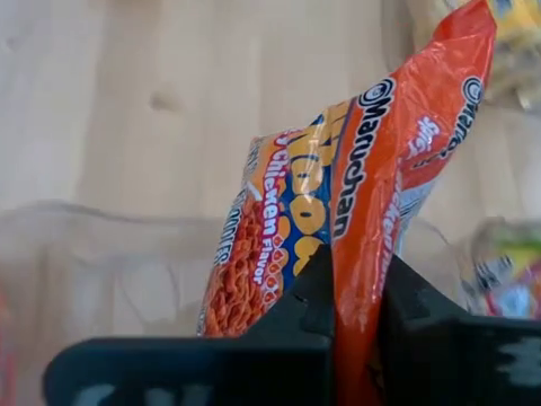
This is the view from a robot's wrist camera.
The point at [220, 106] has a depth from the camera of 337 millimeters.
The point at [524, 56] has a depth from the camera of 342 millimeters.
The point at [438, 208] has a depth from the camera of 341 millimeters.
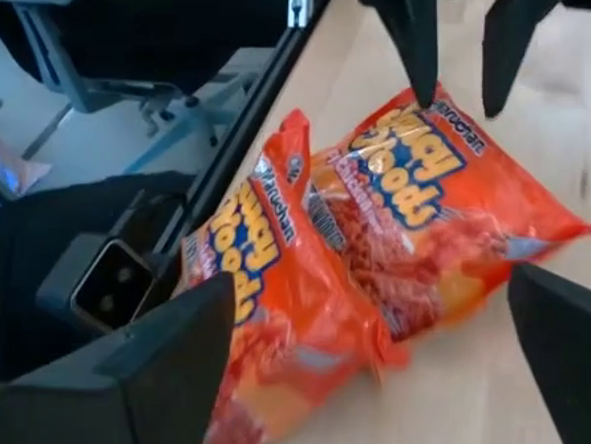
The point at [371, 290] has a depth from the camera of 199 millimeters.
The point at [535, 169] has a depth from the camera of 248 millimeters.
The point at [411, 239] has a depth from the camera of 195 millimeters.
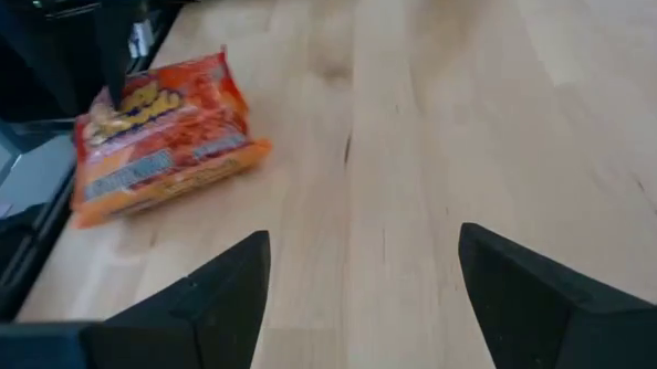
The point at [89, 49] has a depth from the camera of 258 millimeters.
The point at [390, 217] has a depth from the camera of 211 millimeters.
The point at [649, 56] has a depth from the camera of 233 millimeters.
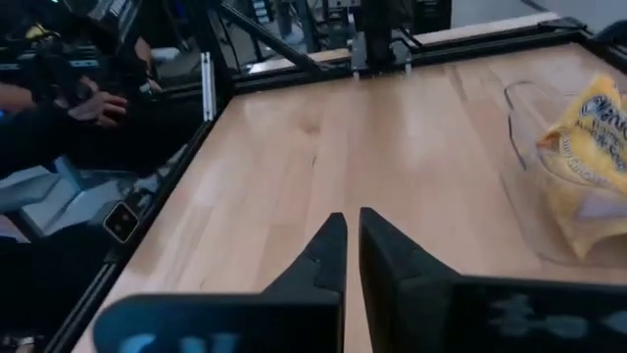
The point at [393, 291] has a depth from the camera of 68 millimeters.
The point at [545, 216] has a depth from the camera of 316 millimeters.
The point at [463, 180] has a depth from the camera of 377 millimeters.
